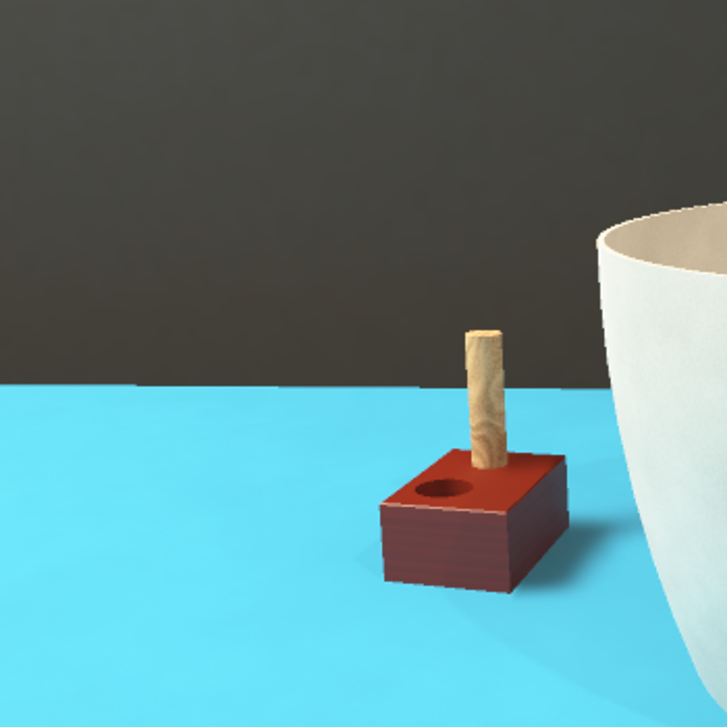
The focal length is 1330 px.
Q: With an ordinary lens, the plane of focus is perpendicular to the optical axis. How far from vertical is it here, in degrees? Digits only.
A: 12
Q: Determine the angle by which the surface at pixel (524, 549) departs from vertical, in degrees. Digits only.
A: 0
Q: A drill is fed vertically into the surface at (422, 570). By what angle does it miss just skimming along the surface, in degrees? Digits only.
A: 0
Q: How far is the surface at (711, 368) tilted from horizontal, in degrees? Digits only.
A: 86
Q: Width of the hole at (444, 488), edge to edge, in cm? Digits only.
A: 2.0
